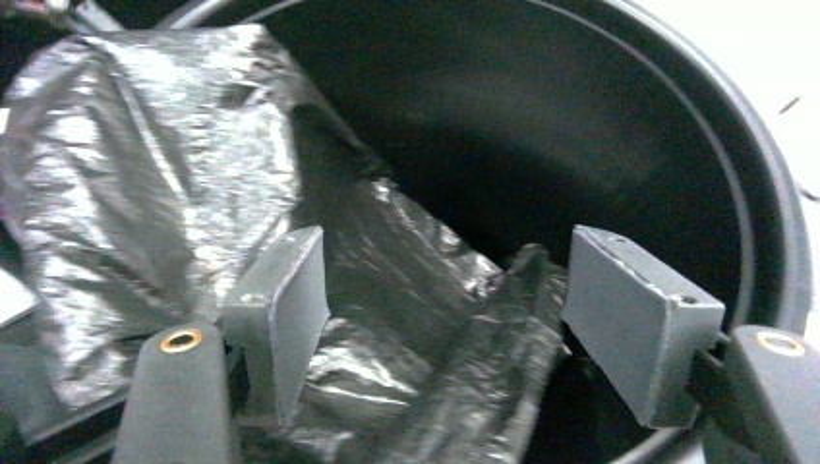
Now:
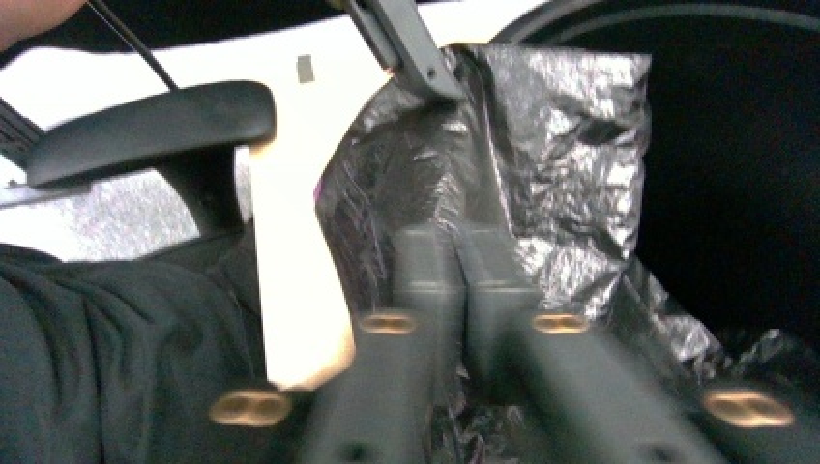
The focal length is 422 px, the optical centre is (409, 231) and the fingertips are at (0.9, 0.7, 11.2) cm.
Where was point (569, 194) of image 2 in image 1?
[226, 156]
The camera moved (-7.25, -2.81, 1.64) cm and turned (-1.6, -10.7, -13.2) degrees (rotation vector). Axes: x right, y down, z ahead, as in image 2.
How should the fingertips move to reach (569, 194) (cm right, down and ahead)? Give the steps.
In image 1: (226, 156)
Lens distortion: small
Corrected for the turn = (226, 156) rotated by (1.6, 10.7, 13.2) degrees = (334, 119)
Parallax in x = 334 - 569 = -235 px
Pixels from centre = 334 - 409 = -75 px
Depth = (focal length × move right - pixels from centre × move ahead) / parallax = (422 × (-7.25) - (-75) × 1.64) / (-235) = (-3059.5 - (-123)) / (-235) = -2936.5 / (-235) = 12.5 cm
Right of the camera = (x - centre x) × depth / focal length = (569 - 409) × 12.5 / 422 = 4.7 cm
Down from the camera = (y - centre y) × depth / focal length = (194 - 231) × 12.5 / 422 = -1.1 cm
From the fingertips = (right, down, depth) - fingertips = (4.7, -1.1, 12.5) - (0.9, 0.7, 11.2) = (3.8, -1.8, 1.3) cm
Between the fingers? no
